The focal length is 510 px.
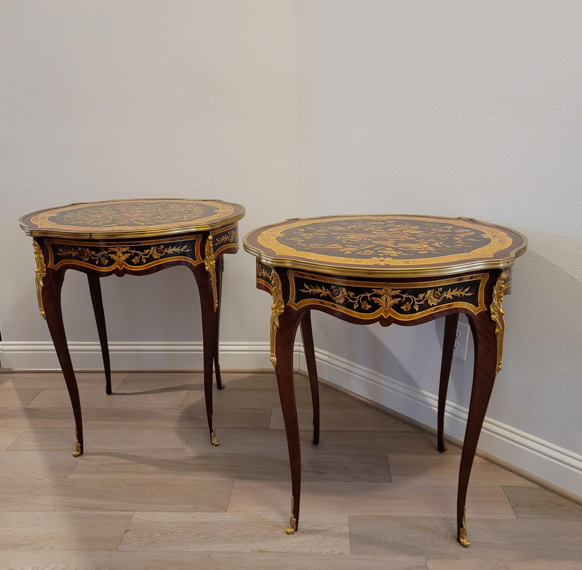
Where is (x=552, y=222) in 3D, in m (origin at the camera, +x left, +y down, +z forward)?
(-0.77, -0.18, 1.49)

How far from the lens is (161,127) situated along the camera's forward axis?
2.28 meters

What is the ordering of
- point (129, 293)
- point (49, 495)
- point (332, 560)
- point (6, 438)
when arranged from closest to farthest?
1. point (332, 560)
2. point (49, 495)
3. point (6, 438)
4. point (129, 293)

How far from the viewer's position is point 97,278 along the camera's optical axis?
2234 mm

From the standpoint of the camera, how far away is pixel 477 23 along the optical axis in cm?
155

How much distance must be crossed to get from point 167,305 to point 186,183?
595mm

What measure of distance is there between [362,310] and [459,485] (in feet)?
1.94

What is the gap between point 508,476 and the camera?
1665 millimetres

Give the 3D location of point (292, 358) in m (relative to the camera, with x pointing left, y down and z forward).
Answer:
(0.00, 0.19, 1.29)

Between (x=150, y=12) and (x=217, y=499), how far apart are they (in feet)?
6.43

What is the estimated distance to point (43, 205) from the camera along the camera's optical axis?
2.38 m

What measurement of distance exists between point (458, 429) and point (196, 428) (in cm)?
100

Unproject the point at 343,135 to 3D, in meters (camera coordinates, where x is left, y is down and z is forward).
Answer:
(-0.21, -0.61, 2.06)

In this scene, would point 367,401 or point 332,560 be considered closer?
point 332,560

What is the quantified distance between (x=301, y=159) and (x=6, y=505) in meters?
1.71

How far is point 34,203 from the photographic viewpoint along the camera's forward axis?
2.38m

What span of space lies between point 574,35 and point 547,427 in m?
1.14

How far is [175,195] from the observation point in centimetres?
235

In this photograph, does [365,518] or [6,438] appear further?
[6,438]

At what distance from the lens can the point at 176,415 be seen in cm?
212

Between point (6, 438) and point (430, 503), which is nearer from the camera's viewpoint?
point (430, 503)

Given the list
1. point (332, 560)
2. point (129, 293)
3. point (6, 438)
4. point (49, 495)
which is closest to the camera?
point (332, 560)

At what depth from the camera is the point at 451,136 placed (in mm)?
1694
